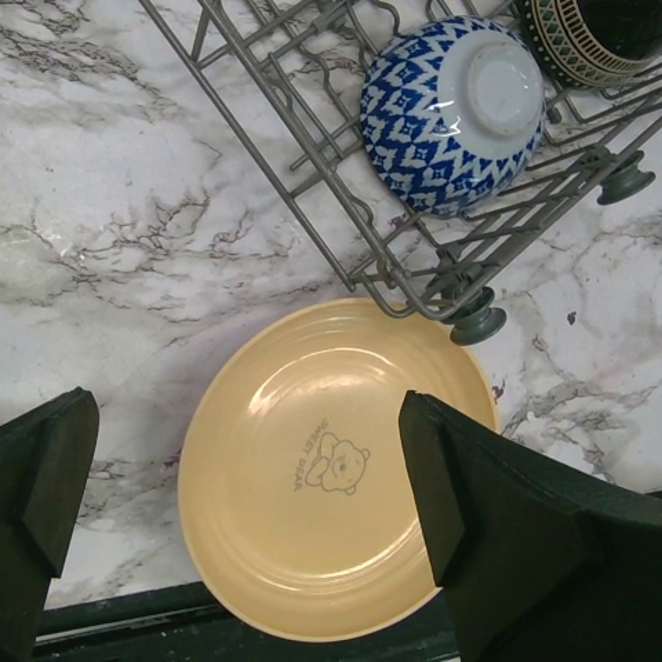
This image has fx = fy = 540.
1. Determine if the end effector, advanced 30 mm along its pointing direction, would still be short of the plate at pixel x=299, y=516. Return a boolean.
True
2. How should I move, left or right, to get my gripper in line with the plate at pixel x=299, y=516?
Right
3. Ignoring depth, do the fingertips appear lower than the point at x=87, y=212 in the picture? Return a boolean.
True
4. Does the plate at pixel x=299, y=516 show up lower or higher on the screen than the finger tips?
Lower
